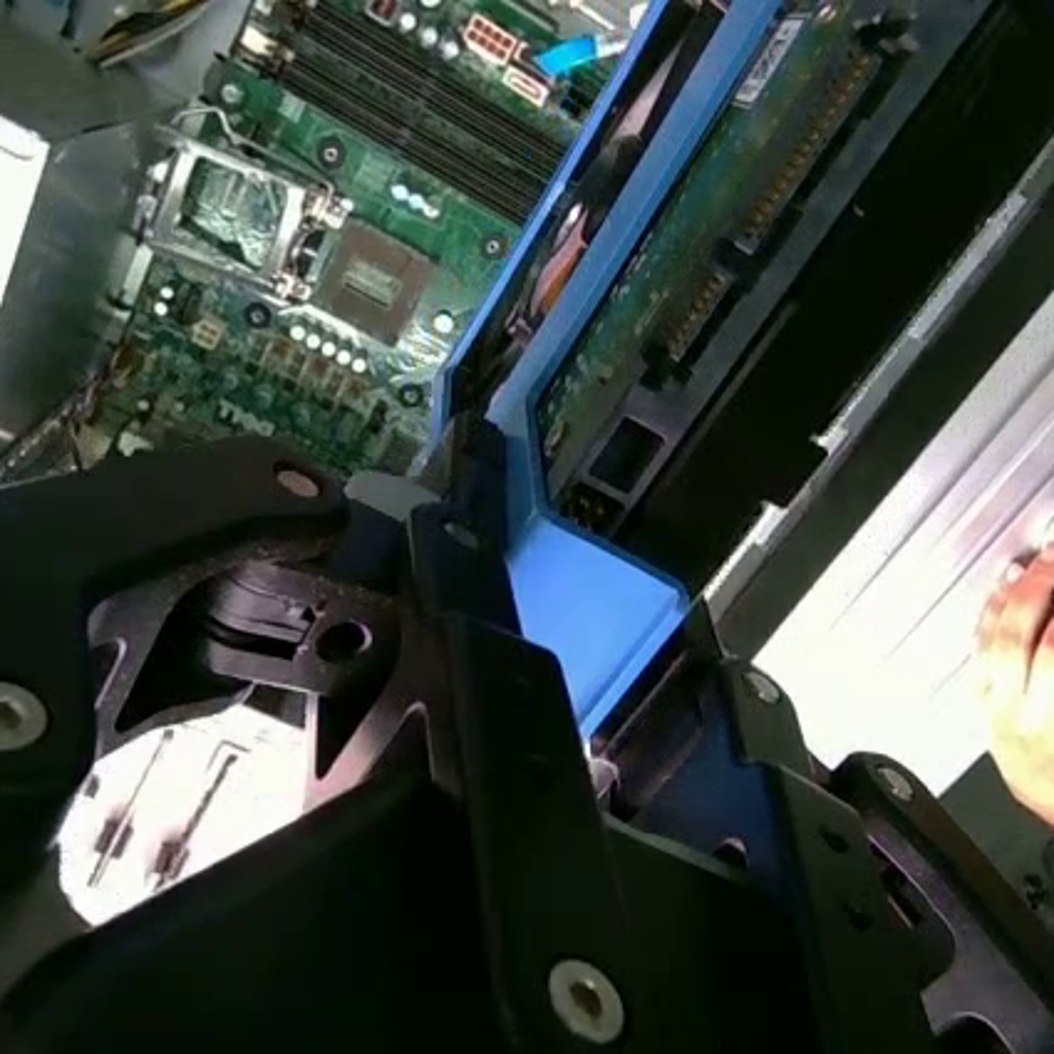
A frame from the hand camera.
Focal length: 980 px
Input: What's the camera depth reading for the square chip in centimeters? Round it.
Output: Looks like 42 cm.
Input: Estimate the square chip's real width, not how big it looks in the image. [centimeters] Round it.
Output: I'd say 4 cm.
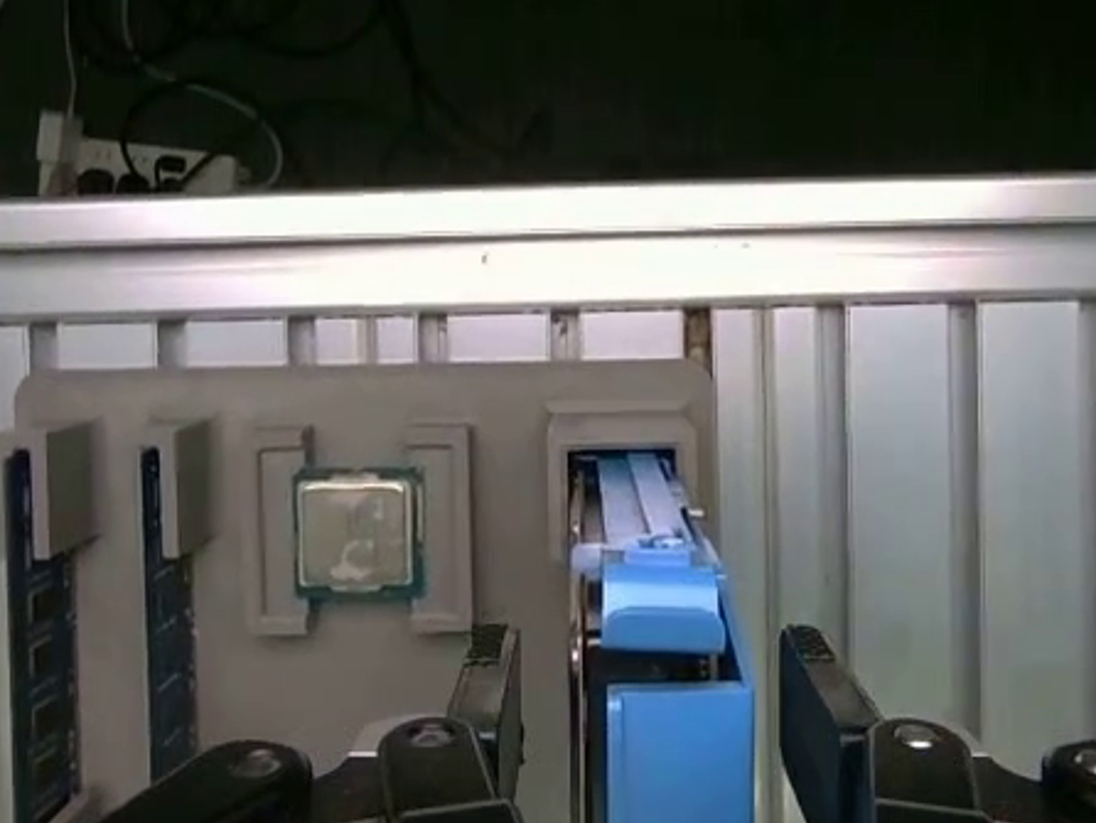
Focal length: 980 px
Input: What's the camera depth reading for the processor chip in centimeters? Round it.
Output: Looks like 27 cm.
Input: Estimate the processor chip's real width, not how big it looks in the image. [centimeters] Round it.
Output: I'd say 3 cm.
